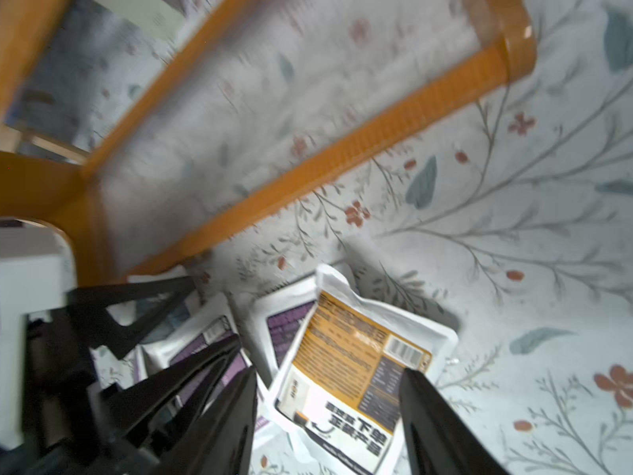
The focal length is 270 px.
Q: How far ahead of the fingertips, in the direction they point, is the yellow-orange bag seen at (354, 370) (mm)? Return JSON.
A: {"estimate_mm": 53}
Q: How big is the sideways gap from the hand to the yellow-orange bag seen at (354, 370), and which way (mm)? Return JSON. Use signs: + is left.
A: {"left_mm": -13}
